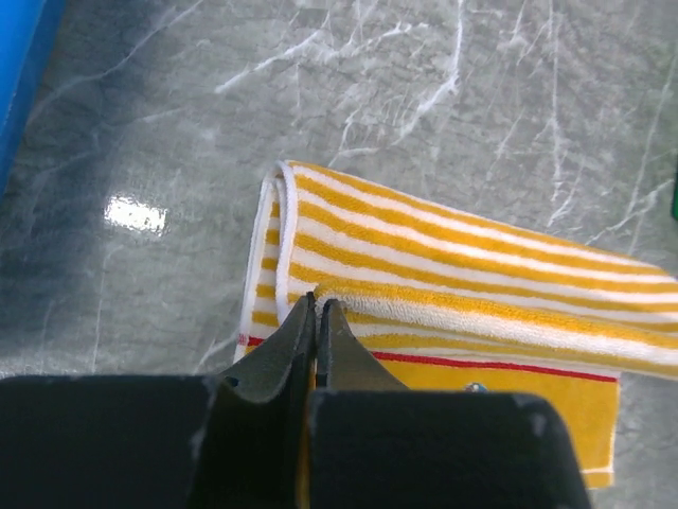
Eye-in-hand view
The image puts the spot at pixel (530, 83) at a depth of 347 millimetres.
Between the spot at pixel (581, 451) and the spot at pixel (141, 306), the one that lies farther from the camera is the spot at pixel (581, 451).
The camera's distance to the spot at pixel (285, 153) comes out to 256 millimetres.
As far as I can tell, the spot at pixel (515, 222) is 335 millimetres from the camera.
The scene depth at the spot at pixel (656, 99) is 424 millimetres.
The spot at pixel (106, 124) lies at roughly 215 millimetres from the camera.
